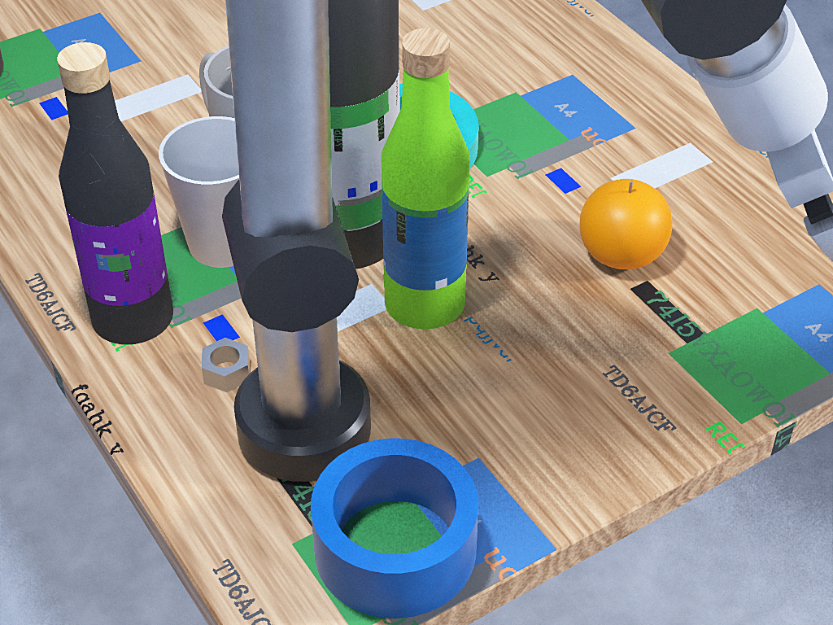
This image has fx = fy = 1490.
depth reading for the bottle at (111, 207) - 98.2 centimetres
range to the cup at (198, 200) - 107.2 centimetres
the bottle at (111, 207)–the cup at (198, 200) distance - 10.1 centimetres
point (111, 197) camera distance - 97.7 centimetres
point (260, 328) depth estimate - 91.8 centimetres
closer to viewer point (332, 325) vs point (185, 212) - point (332, 325)
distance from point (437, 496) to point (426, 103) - 25.1 centimetres
